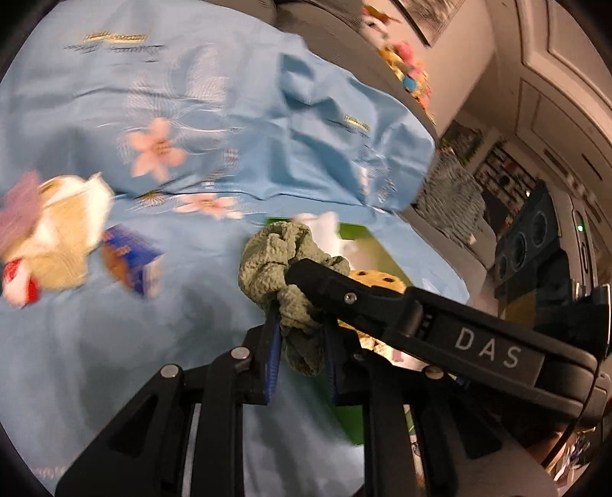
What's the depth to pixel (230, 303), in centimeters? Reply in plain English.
From the viewpoint of this photo, pixel (230, 303) is 24.5 cm away.
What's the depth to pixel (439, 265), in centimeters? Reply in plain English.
From the viewpoint of this photo, pixel (439, 265) is 63.7 cm away.
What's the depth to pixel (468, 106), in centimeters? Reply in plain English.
From the viewpoint of this photo, pixel (468, 106) is 295.5 cm away.
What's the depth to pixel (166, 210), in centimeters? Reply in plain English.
From the viewpoint of this photo, pixel (166, 210) is 30.3 cm away.
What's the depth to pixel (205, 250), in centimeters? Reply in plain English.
From the viewpoint of this photo, pixel (205, 250) is 28.0 cm away.
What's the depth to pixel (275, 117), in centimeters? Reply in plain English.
From the viewpoint of this photo, pixel (275, 117) is 40.0 cm away.
